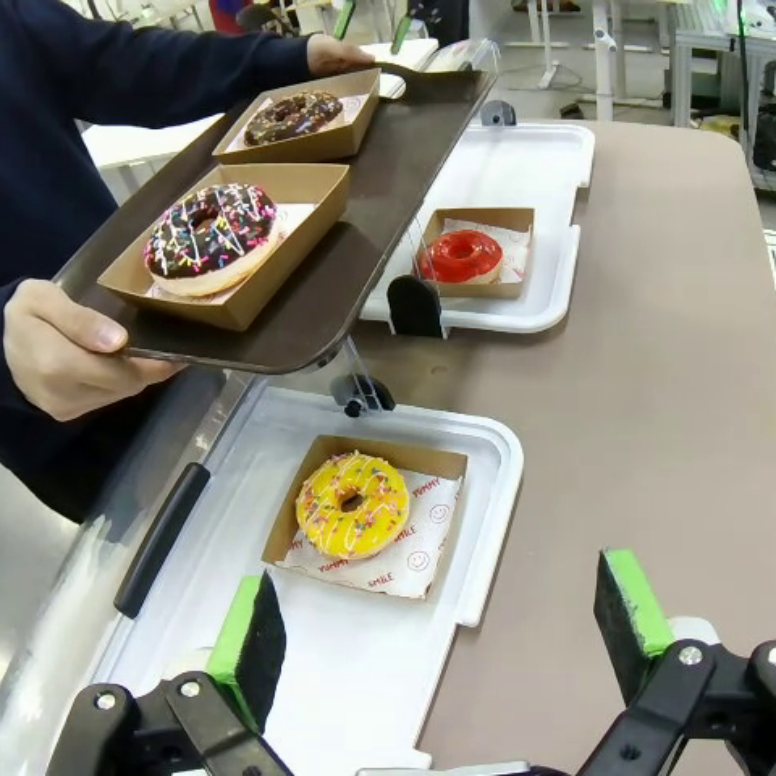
What's the red donut located at (x=464, y=257)'s width? Roughly is fine. -> Somewhere near 80 mm.
Find the true width of the yellow donut located at (x=353, y=501). Roughly is fine. -> My estimate is 90 mm.
Let me check the distance from the yellow donut located at (x=353, y=501) to the red donut located at (x=464, y=257). Roughly is fine. -> Close to 323 mm.
Camera-wise, the red donut located at (x=464, y=257) or the nut donut located at (x=299, y=113), which is closer? -> Pretty sure it's the nut donut.
